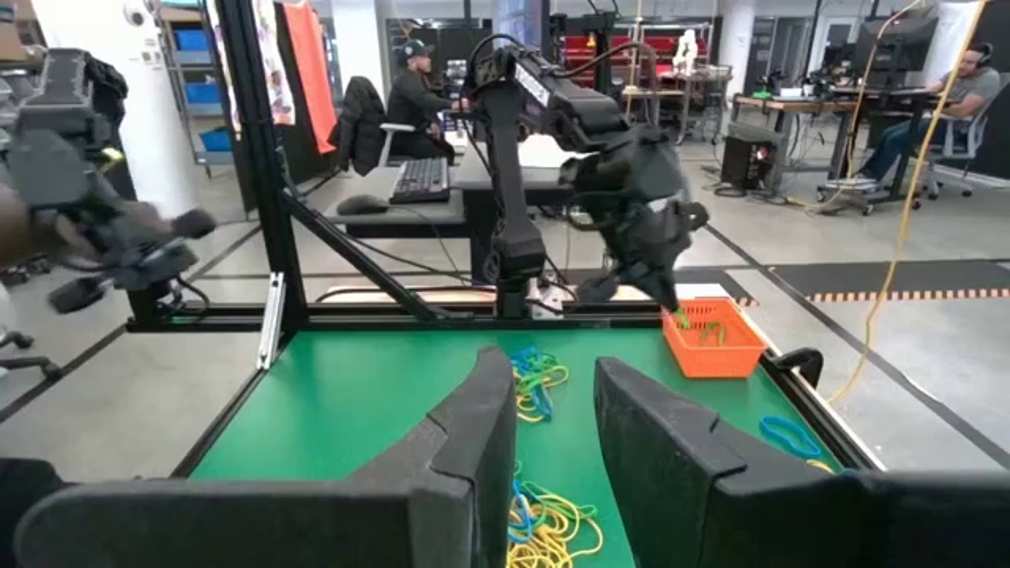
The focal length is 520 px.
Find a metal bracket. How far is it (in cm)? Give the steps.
Location: (278, 289)
Opposite edges: (264, 370), (279, 273)
Size in the image = √((279 − 264)² + (370 − 273)²) = 98 px
Actual size ≈ 14.7 cm
Depth = focal length × actual size ÷ size in the image = 520 × 14.7 ÷ 98 = 78.0 cm
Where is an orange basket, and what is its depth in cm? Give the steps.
Location: (710, 357)
Opposite edges: (666, 338), (759, 338)
Size in the image = 759 − 666 = 93 px
Actual size ≈ 12.7 cm
Depth = focal length × actual size ÷ size in the image = 520 × 12.7 ÷ 93 = 71.0 cm
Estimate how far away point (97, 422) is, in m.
1.978
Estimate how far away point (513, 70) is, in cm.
68.3
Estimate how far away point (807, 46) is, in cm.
471.3
